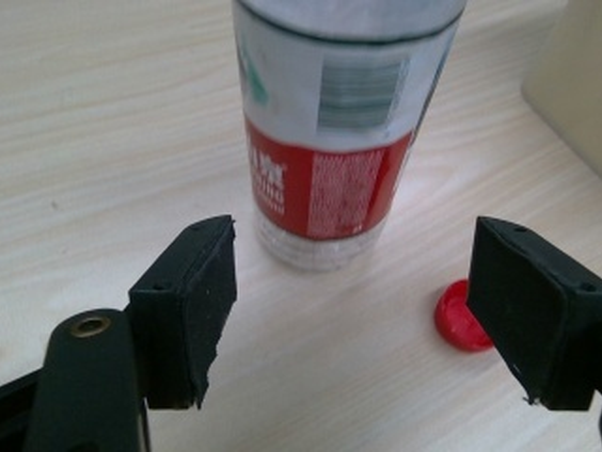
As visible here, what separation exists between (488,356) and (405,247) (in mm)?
64

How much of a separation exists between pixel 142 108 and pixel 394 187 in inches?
6.76

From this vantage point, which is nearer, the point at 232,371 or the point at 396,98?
the point at 396,98

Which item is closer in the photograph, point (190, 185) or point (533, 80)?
point (190, 185)

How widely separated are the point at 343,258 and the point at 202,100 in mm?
142

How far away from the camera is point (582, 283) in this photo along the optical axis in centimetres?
6.9

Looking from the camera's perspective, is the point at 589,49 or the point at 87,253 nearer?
the point at 87,253

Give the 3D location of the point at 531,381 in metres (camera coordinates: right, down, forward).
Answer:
(0.045, 0.030, 0.077)

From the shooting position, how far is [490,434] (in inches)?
6.50

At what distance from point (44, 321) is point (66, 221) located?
0.051 meters

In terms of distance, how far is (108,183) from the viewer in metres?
0.220

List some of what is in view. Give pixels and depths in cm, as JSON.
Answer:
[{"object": "bottle", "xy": [335, 142], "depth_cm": 12.0}, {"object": "cap", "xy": [458, 319], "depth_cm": 18.8}]

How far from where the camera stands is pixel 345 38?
3.65 inches

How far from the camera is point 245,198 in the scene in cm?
22.0

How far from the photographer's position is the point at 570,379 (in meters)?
0.071

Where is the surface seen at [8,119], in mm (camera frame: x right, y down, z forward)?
(-167, -61, 240)

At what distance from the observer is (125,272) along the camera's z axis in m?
0.195

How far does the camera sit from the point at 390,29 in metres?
0.091
